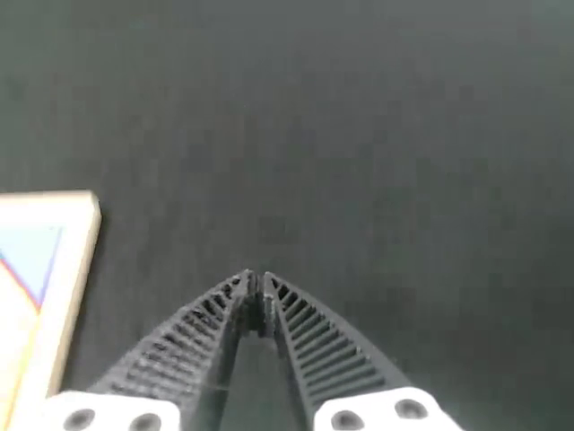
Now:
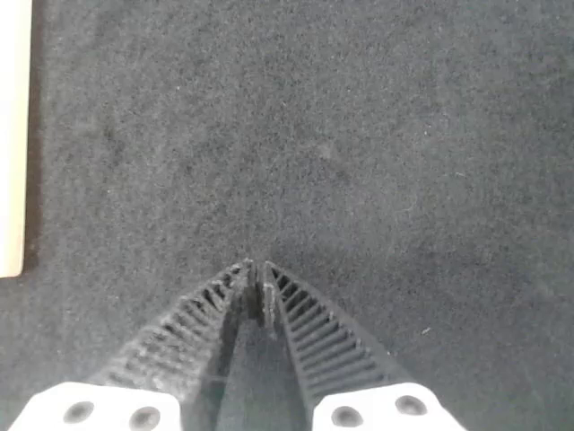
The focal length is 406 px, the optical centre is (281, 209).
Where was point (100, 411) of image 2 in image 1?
on the gripper
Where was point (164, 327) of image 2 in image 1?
on the gripper
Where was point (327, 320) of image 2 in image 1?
on the gripper
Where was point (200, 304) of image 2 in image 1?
on the gripper
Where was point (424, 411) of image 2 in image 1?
on the gripper
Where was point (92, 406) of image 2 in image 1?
on the gripper
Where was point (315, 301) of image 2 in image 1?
on the gripper
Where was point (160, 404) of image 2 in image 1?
on the gripper
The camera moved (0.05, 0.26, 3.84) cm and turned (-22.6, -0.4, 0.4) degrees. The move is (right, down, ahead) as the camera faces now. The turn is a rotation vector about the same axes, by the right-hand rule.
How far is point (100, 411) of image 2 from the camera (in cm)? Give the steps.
Same point in image 1: it moves with the camera, so can't triangulate
Depth ≈ 7.3 cm
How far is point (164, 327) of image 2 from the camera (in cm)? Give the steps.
Same point in image 1: it moves with the camera, so can't triangulate
Depth ≈ 9.7 cm
